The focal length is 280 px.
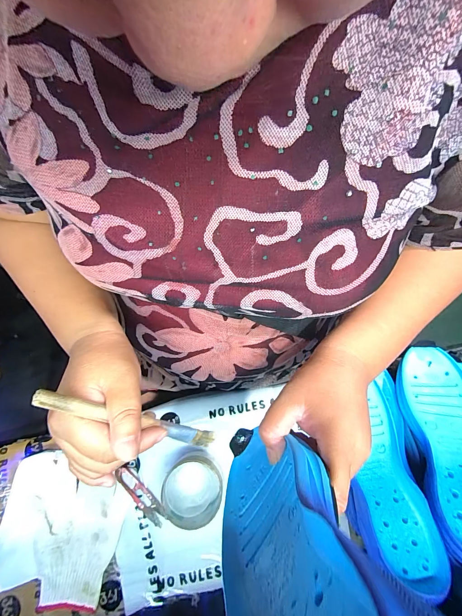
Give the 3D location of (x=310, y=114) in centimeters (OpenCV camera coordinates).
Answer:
(4.2, -10.3, 14.7)

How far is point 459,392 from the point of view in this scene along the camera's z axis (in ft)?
1.271

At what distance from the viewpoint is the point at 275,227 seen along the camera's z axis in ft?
0.564

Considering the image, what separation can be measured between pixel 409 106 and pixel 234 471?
292 mm

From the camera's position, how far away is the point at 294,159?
0.159 meters

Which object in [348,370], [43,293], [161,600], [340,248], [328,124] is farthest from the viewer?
[161,600]

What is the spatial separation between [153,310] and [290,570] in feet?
0.768

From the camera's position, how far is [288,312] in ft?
0.708

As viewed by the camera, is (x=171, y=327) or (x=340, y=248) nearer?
(x=340, y=248)

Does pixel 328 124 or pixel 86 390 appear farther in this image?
pixel 86 390

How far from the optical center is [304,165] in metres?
0.158

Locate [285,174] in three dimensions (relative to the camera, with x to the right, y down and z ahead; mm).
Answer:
(32, -79, 163)

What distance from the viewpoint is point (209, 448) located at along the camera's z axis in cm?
42.9

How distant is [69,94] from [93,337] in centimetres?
17.2

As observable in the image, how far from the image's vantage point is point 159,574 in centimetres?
38.9

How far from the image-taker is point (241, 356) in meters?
0.317

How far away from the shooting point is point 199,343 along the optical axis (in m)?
0.304

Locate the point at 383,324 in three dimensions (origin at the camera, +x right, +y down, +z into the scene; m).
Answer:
(0.138, 0.015, 0.250)

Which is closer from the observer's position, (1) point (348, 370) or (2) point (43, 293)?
(1) point (348, 370)

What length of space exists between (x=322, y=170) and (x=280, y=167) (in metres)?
0.024

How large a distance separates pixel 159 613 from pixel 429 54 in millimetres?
658

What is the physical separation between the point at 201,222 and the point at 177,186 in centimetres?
2.6

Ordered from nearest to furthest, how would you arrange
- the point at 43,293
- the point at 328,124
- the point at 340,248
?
the point at 328,124, the point at 340,248, the point at 43,293
